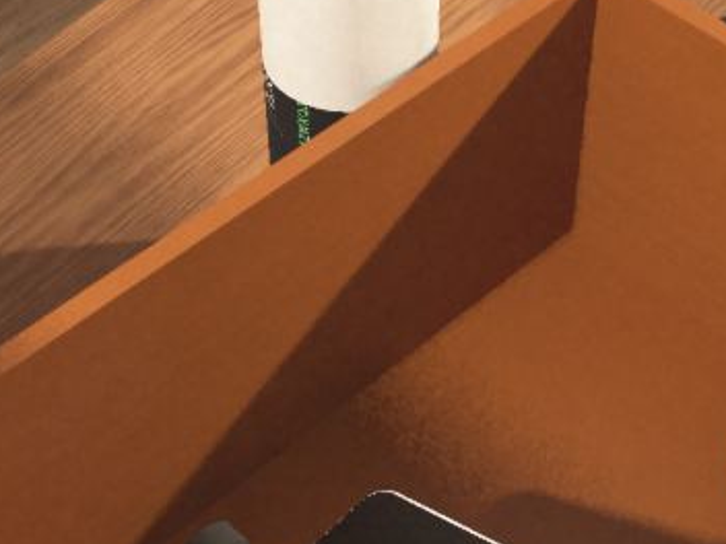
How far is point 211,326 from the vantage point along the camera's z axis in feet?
2.298

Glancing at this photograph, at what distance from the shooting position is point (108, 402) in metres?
0.679

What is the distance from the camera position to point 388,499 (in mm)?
687

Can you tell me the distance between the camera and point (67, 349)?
0.640 m

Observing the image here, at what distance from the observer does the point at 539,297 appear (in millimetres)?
860

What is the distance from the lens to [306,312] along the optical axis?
74.7 centimetres

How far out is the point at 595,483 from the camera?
789 millimetres

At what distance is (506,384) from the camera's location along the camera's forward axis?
826 mm
